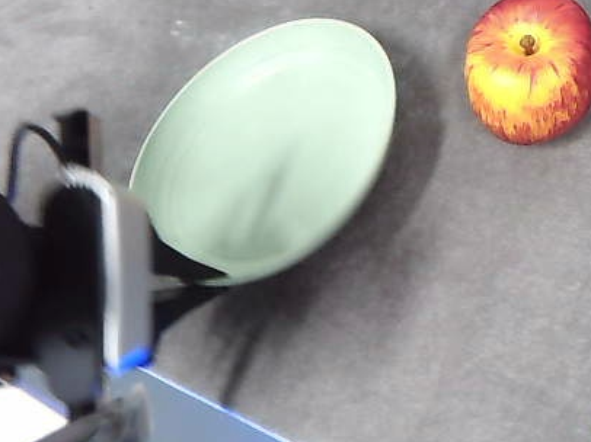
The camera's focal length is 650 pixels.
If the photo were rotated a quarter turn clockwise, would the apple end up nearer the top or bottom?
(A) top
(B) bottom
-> B
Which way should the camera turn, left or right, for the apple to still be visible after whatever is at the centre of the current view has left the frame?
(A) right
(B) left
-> A
